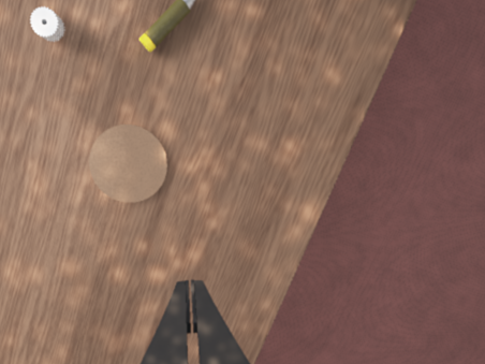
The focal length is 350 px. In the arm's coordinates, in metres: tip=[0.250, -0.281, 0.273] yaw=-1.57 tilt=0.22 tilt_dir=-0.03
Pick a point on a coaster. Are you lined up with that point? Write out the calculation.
Coaster: pixel (128, 163)
Spot straight below the gripper: (183, 182)
Error right in the picture ~ -0.065 m
Error up in the picture ~ 0.027 m
Picture right, in the arm's axes = (cos(yaw), sin(yaw)) = (cos(-1.57), sin(-1.57)) = (0.001, -1.000)
Picture up, in the arm's axes = (-sin(yaw), cos(yaw)) = (1.000, 0.001)
Move = error right * picture right + error up * picture up = -0.065 * (0.001, -1.000) + 0.027 * (1.000, 0.001) = (0.027, 0.065) m
Target = tip + move = (0.250, -0.281) + (0.027, 0.065) = (0.277, -0.216) m
Length of the move = sqrt(0.027**2 + 0.065**2) = 0.070 m
Lined up (within 0.02 m)? 0.070 >= 0.02, so no
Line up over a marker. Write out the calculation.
Marker: pixel (170, 19)
Spot straight below the gripper: (183, 182)
Error right in the picture ~ -0.006 m
Error up in the picture ~ 0.178 m
Picture right, in the arm's axes = (cos(yaw), sin(yaw)) = (cos(-1.57), sin(-1.57)) = (0.001, -1.000)
Picture up, in the arm's axes = (-sin(yaw), cos(yaw)) = (1.000, 0.001)
Move = error right * picture right + error up * picture up = -0.006 * (0.001, -1.000) + 0.178 * (1.000, 0.001) = (0.178, 0.006) m
Target = tip + move = (0.250, -0.281) + (0.178, 0.006) = (0.428, -0.275) m
Length of the move = sqrt(0.178**2 + 0.006**2) = 0.178 m
Lined up before the move (within 0.02 m)? 0.178 >= 0.02, so no
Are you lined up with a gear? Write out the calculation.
Gear: pixel (47, 24)
Spot straight below the gripper: (183, 182)
Error right in the picture ~ -0.133 m
Error up in the picture ~ 0.176 m
Picture right, in the arm's axes = (cos(yaw), sin(yaw)) = (cos(-1.57), sin(-1.57)) = (0.001, -1.000)
Picture up, in the arm's axes = (-sin(yaw), cos(yaw)) = (1.000, 0.001)
Move = error right * picture right + error up * picture up = -0.133 * (0.001, -1.000) + 0.176 * (1.000, 0.001) = (0.176, 0.133) m
Target = tip + move = (0.250, -0.281) + (0.176, 0.133) = (0.426, -0.148) m
Length of the move = sqrt(0.176**2 + 0.133**2) = 0.221 m
Lined up (within 0.02 m)? 0.221 >= 0.02, so no
